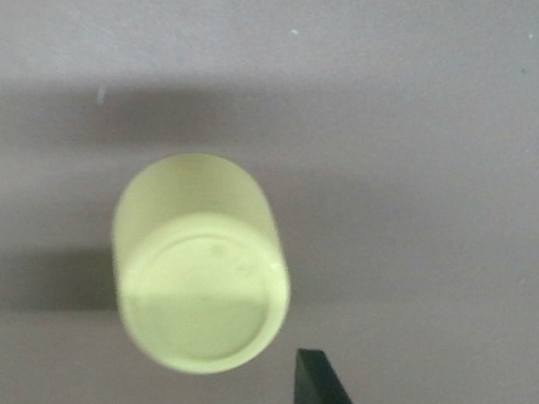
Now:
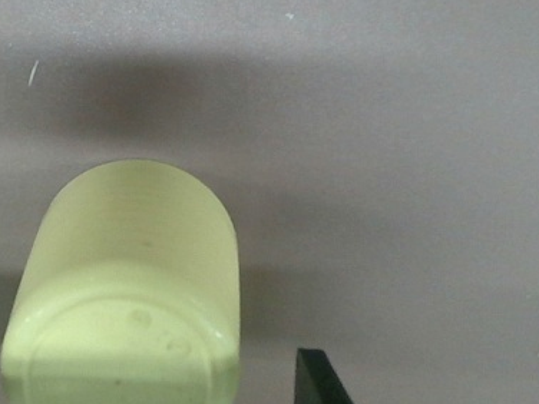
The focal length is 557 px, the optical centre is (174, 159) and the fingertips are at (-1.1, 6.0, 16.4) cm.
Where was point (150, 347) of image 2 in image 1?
[225, 271]
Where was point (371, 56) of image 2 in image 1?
[361, 56]
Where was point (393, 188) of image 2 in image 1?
[389, 158]
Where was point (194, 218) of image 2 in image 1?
[241, 189]
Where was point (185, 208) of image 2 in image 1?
[233, 180]
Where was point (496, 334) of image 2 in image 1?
[483, 267]
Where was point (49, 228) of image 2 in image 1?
[133, 205]
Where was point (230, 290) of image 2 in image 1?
[275, 235]
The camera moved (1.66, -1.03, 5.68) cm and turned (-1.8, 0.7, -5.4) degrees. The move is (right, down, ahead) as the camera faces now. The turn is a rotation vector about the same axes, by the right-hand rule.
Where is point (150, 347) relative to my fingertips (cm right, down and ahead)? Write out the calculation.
Match in image 1: (225, 271)
Lens distortion: small
With the camera's turn undone = (225, 271) rotated by (1.8, -0.7, 5.4) degrees = (208, 257)
Parallax in y = 257 − 347 = -90 px
Pixels from centre = 257 − 159 = 98 px
Depth = (focal length × move down − pixels from centre × move ahead) / parallax = (557 × (-1.03) − 98 × 5.68) / (-90) = (-573.71 − 556.64) / (-90) = -1130.35 / (-90) = 12.6 cm
Right of the camera = (x − centre x) × depth / focal length = (150 − 174) × 12.6 / 557 = -0.5 cm
Down from the camera = (y − centre y) × depth / focal length = (347 − 159) × 12.6 / 557 = 4.3 cm
Offset = (right, down, depth) − fingertips = (-0.5, 4.3, 12.6) − (-1.1, 6.0, 16.4) = (0.6, -1.7, -3.8) cm
Between the fingers? no
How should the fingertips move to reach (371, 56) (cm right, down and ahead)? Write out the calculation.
Match in image 1: (361, 56)
Lens distortion: small
With the camera's turn undone = (361, 56) rotated by (1.8, -0.7, 5.4) degrees = (364, 56)
Parallax in x = 364 − 371 = -7 px, too small to triangulate
Depth by eye ≈ 19.7 cm
Right of the camera = (x − centre x) × depth / focal length = (371 − 174) × 19.7 / 557 = 7.0 cm
Down from the camera = (y − centre y) × depth / focal length = (56 − 159) × 19.7 / 557 = -3.6 cm
Offset = (right, down, depth) − fingertips = (7.0, -3.6, 19.7) − (-1.1, 6.0, 16.4) = (8.1, -9.6, 3.3) cm
Between the fingers? no
